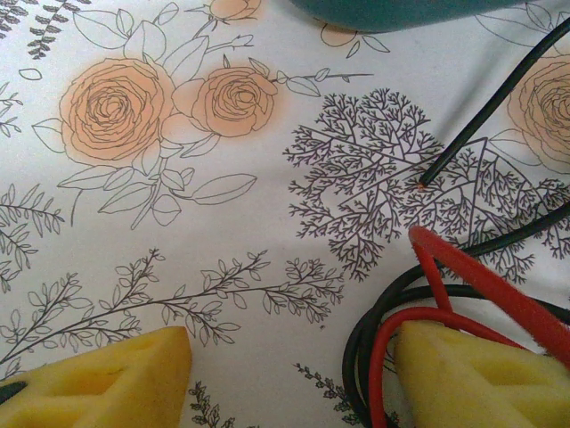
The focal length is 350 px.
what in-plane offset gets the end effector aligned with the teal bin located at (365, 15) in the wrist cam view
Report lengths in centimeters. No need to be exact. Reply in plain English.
Adjust 2 cm right and 8 cm up.
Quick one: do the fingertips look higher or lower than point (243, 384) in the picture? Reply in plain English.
The fingertips are higher in the picture.
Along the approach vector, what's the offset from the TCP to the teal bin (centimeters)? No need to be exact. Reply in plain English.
5 cm ahead.
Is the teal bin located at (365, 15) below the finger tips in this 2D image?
No.
